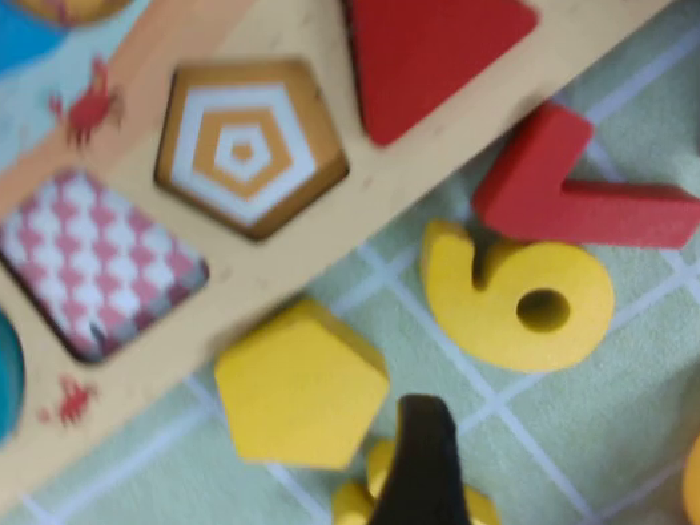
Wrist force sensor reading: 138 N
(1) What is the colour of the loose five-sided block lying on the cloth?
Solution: The loose five-sided block is yellow.
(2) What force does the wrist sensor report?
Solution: The wrist sensor reports a force of 138 N.
(3) From this vantage point, how far off is point <135, 36>?
Solution: 0.141 metres
(4) What is the depth value of the board @ <293, 251>?
Solution: 0.155 metres
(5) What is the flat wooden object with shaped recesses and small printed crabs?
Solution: A wooden puzzle board
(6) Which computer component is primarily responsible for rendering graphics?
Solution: The graphics processing unit (GPU)
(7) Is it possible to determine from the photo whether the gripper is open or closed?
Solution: No, the photo does not show enough of the gripper to determine whether it is open or closed.
(8) What's the z-distance of the red seven @ <578, 192> from the camera?
Solution: 0.151 metres
